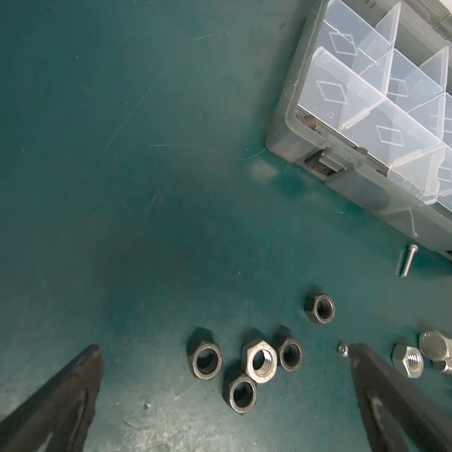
Which fits the blank to make this true, farther from or closer to: 'the shiny silver hex nut seen at (256, 347) is ___ the camera than the bolt seen at (411, 247)'? Answer: closer to
To place a caption next to the bolt seen at (411, 247) inside the gap between the bolt seen at (411, 247) and the gripper, should it sit to the right or left of the bolt seen at (411, 247)? Answer: left
The arm must reach the bolt seen at (411, 247), starting from the shiny silver hex nut seen at (256, 347); which direction across the image is that, left or right? Answer: right
In pixel coordinates where y counts downward from the top row, which of the bolt seen at (411, 247) or the shiny silver hex nut seen at (256, 347) has the smaller y value? Answer: the bolt
If a portrait-mode effect kept the foreground crisp and blurred the background, which of the bolt seen at (411, 247) or the shiny silver hex nut seen at (256, 347) would end up blurrier? Answer: the bolt
